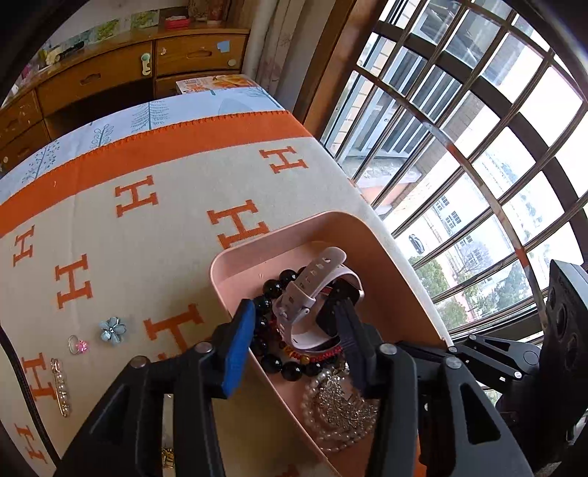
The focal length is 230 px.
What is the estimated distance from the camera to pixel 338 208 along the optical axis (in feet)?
0.793

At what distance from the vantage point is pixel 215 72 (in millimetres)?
615

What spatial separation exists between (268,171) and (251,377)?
20.4 cm

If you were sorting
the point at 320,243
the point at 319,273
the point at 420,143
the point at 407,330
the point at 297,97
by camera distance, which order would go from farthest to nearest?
the point at 297,97 > the point at 420,143 > the point at 320,243 > the point at 407,330 > the point at 319,273

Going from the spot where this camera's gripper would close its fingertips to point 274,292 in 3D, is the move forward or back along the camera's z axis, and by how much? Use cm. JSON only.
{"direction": "forward", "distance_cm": 3.3}

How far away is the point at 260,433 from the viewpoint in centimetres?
12.2

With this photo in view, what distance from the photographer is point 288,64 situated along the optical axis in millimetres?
646

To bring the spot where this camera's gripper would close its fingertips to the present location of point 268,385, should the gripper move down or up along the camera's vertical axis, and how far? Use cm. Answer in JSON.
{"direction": "down", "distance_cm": 4.2}

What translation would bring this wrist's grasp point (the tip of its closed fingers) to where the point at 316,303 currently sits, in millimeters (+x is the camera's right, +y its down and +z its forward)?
(19, 9, 47)

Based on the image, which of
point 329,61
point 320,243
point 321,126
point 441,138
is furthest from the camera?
point 321,126

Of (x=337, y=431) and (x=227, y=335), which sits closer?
(x=227, y=335)

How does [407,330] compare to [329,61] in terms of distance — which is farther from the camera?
[329,61]

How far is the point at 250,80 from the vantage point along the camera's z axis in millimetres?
571

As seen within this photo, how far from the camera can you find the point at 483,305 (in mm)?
628

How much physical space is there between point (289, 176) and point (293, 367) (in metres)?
0.193

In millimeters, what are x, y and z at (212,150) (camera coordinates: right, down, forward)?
(-94, -116, 236)

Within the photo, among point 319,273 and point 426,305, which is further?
point 426,305

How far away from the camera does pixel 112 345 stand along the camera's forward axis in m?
0.119

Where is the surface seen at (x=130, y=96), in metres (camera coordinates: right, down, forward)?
(-0.602, -0.565, 0.526)

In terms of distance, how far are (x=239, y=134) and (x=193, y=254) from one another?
0.575 ft

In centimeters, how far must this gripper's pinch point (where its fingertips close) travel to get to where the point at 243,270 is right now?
6.2

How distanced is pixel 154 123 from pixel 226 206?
192mm

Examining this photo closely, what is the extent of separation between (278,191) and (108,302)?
19.4 cm

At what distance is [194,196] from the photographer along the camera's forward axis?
201 millimetres

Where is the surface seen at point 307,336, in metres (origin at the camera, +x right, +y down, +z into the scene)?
(0.011, 0.065, 0.159)

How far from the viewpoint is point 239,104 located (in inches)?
11.90

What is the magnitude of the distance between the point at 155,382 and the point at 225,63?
93.2 centimetres
